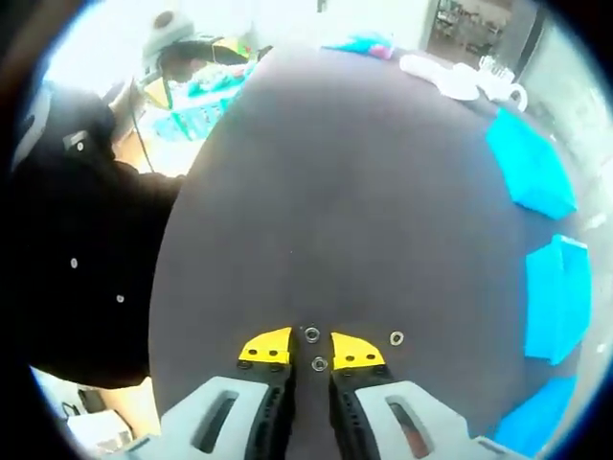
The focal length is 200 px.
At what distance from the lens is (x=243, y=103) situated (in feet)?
0.66

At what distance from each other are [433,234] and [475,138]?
0.566ft

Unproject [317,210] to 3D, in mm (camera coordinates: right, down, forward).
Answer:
(0, -19, 149)

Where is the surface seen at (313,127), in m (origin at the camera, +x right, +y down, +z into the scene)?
(-0.003, -0.106, 0.178)

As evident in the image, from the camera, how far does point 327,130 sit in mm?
176

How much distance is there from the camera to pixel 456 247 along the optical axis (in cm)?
13.6

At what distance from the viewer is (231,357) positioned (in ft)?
0.38

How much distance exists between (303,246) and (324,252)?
0.01m

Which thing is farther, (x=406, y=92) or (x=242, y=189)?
(x=406, y=92)

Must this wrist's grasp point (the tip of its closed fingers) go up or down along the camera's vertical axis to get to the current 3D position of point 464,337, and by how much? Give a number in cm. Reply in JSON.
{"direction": "down", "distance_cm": 2.3}

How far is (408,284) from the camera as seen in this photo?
0.13 metres

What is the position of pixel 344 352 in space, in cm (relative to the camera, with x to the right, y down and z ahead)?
(1.3, 5.5, 8.5)

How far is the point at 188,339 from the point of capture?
0.12 meters

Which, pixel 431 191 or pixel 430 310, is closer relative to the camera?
pixel 430 310

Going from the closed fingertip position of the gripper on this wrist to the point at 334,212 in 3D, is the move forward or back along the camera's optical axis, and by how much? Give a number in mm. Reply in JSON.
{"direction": "forward", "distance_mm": 21}

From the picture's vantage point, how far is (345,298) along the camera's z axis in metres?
0.13

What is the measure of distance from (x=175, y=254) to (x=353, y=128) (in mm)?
200

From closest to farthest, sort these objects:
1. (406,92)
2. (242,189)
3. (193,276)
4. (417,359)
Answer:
(417,359)
(193,276)
(242,189)
(406,92)

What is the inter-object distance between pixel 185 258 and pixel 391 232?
0.535 feet

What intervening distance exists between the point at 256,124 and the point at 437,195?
0.626 feet

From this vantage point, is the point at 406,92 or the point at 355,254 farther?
the point at 406,92

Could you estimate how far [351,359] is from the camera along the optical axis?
0.266 ft

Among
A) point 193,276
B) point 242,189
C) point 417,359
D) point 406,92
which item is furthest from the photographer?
point 406,92

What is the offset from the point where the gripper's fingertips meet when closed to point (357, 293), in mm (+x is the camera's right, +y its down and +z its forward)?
(16, -18, 2)

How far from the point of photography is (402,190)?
15.3cm

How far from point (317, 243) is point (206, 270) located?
0.286 ft

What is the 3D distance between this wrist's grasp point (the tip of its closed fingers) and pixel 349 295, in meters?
0.02
